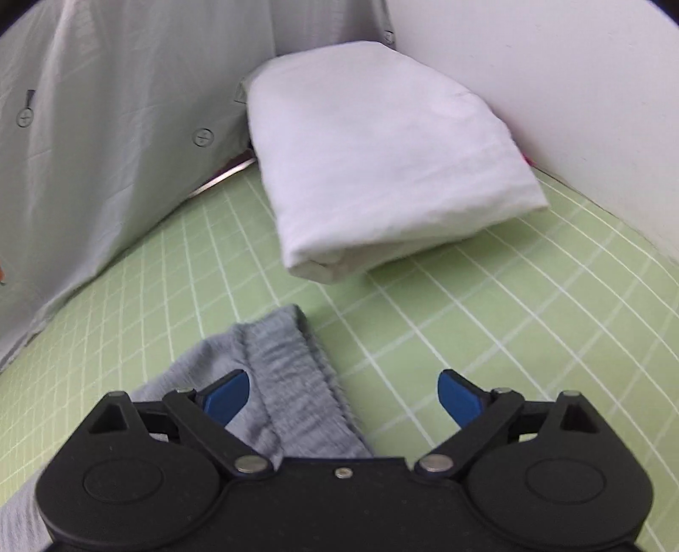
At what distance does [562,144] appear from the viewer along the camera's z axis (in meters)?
0.241

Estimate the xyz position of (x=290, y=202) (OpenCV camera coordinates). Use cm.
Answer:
(-3.6, -6.0, 19.7)

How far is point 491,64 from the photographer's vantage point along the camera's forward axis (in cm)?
25.1

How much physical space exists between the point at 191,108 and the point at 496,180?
0.370 meters

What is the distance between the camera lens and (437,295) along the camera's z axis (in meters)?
0.228

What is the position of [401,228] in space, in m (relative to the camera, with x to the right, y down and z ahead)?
(0.033, -0.039, 0.181)

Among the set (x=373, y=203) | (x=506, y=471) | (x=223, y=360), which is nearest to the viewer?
(x=506, y=471)

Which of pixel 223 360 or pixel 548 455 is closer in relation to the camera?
pixel 548 455

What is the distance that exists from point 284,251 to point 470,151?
0.151m

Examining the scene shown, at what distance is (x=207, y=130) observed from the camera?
36.6 cm

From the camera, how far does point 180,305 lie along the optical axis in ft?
0.966

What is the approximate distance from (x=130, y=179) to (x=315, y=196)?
0.318 metres

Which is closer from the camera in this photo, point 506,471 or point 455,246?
point 506,471

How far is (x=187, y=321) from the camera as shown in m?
0.278

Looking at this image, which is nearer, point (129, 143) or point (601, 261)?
point (601, 261)

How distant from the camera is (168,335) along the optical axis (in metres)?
0.273

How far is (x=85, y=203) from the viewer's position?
0.318 meters

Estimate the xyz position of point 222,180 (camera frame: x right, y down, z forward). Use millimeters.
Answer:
(-196, -182, 451)

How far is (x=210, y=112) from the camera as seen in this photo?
0.349 metres

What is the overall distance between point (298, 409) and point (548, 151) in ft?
1.126

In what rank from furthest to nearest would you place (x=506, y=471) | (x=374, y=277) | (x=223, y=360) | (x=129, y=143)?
(x=129, y=143) → (x=374, y=277) → (x=223, y=360) → (x=506, y=471)

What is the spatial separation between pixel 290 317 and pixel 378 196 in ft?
0.330

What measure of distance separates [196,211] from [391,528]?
46.2 cm
